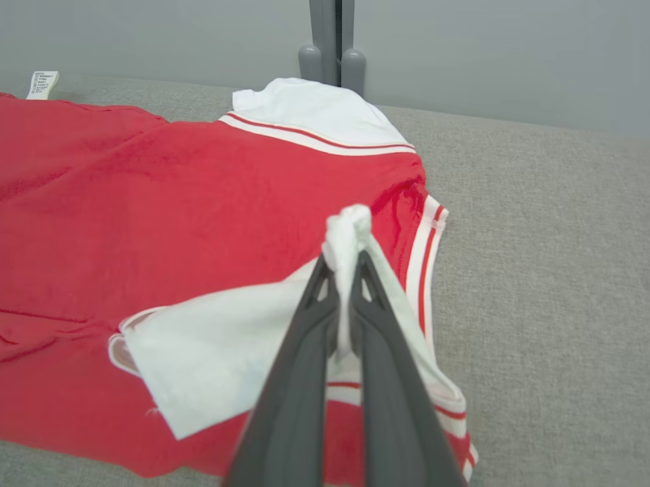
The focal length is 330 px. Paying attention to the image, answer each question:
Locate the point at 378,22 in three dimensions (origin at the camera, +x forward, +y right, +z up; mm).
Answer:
(463, 76, 318)

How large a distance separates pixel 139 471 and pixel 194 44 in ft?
1.979

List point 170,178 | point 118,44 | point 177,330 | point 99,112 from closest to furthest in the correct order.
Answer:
1. point 177,330
2. point 170,178
3. point 99,112
4. point 118,44

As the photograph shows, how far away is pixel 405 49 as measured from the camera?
488 millimetres

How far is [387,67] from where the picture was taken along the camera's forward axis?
523mm

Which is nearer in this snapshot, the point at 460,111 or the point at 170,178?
the point at 170,178

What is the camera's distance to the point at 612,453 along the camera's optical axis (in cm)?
15.7

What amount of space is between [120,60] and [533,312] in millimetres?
757

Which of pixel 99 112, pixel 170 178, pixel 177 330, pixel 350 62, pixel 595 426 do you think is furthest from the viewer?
pixel 350 62

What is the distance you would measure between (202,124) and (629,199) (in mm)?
330

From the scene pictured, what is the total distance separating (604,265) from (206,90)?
0.354 metres

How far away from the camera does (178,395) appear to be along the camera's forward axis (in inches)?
4.71

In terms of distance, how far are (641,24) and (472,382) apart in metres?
0.516

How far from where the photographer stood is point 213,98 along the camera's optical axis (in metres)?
0.308

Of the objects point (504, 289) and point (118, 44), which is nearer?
point (504, 289)

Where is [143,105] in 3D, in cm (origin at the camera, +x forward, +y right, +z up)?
(30.2, -16.2, 12.4)

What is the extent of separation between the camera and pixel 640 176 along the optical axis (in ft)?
0.791

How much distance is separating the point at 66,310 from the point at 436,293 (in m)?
0.220

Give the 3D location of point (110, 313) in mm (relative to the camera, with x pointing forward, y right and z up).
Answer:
(198, -124, -41)

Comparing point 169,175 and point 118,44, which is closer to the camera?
point 169,175

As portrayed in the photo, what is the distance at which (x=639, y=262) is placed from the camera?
0.203 meters

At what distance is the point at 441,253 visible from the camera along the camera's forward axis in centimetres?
21.0

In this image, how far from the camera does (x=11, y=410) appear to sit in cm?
17.8
